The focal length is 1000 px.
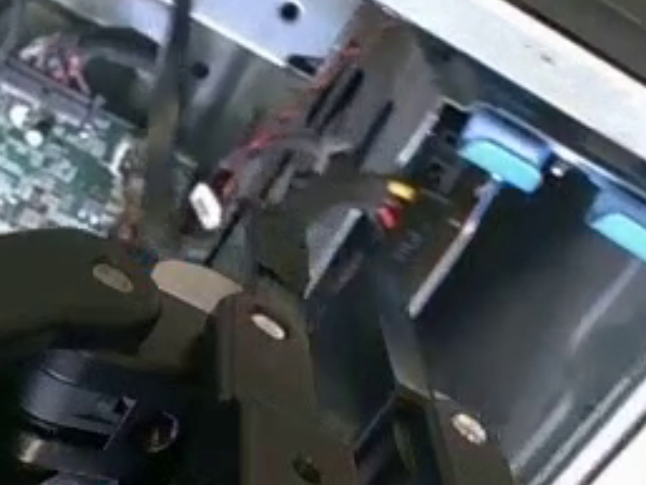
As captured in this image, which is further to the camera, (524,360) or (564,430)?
(524,360)

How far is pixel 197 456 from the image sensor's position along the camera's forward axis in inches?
3.91

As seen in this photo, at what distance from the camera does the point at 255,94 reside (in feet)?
1.126

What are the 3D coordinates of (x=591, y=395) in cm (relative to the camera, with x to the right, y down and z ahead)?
(6.2, 3.6, 23.0)

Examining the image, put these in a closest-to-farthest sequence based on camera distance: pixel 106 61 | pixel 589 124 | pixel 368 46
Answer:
pixel 589 124 → pixel 368 46 → pixel 106 61

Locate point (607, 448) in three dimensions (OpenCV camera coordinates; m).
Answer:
(0.062, 0.045, 0.217)

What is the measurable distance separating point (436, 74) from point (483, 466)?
0.109 m

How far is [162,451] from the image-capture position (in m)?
0.108

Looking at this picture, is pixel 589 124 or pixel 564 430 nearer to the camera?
pixel 589 124

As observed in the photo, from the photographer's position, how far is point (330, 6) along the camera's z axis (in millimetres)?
242

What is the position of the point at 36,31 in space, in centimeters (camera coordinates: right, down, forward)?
(-9.4, -6.9, 32.7)

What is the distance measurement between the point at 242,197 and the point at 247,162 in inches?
0.40

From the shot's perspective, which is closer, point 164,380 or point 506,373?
point 164,380

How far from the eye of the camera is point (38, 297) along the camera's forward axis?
10.1 centimetres

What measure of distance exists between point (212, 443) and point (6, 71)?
254 millimetres

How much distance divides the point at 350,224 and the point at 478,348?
8.7cm

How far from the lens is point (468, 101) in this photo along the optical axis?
196 millimetres

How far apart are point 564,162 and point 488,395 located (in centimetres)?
8.6

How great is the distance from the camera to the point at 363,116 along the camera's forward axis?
25.1 centimetres

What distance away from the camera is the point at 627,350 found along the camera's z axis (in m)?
0.227

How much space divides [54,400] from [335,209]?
0.122 m

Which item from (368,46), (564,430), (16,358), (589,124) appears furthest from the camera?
(368,46)

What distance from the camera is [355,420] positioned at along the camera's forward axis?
131 millimetres
